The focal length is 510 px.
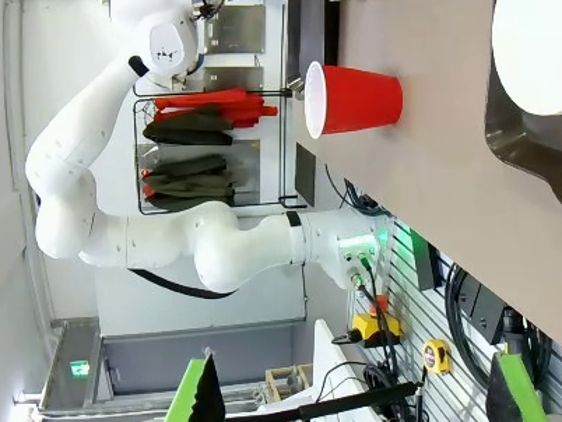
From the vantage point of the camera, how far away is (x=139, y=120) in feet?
14.189

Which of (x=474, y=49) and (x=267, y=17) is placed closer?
(x=474, y=49)

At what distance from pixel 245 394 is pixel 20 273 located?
2.120m

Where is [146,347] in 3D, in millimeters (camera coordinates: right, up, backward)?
(-1202, -1178, -4235)

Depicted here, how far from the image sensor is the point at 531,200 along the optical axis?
384 mm

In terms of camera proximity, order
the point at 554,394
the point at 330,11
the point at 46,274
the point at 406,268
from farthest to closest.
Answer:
1. the point at 46,274
2. the point at 406,268
3. the point at 330,11
4. the point at 554,394

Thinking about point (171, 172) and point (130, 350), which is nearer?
point (130, 350)

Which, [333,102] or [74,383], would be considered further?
[74,383]

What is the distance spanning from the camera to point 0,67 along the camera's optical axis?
11.524 feet

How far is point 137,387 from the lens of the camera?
4275mm

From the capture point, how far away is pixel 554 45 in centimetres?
26.9

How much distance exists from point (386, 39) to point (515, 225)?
35.1 cm

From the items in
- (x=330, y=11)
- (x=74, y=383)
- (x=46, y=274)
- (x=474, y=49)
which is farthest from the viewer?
(x=46, y=274)

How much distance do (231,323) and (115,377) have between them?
1.181m

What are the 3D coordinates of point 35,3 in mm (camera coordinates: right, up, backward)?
(-2109, 1738, -3693)

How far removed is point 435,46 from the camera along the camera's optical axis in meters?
0.524

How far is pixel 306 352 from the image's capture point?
4473 millimetres

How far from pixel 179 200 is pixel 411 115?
13.711 feet

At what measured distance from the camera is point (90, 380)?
3.663 m

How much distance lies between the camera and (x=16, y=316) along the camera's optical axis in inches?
144.82

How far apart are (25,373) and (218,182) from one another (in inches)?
95.48

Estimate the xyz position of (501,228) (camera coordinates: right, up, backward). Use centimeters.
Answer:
(20.1, -1.5, -43.2)

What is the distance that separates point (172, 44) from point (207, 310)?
384.2cm
